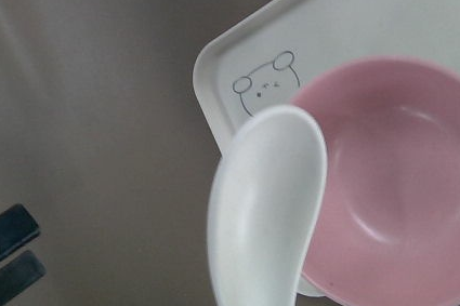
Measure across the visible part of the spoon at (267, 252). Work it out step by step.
Actual span ≈ 3.1 cm
Edges: (208, 243), (303, 259)
Span in the image = √((303 − 208)² + (259 − 243)²) = 96 px
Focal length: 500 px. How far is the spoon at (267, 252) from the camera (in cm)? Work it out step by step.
Depth = focal length × actual span ÷ span in the image = 500 × 3.1 ÷ 96 = 16.1 cm
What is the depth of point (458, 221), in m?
0.279
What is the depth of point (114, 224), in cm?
50.8
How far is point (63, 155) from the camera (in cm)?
53.5
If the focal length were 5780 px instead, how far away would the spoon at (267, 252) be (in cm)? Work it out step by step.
Depth = focal length × actual span ÷ span in the image = 5780 × 3.1 ÷ 96 = 186.6 cm
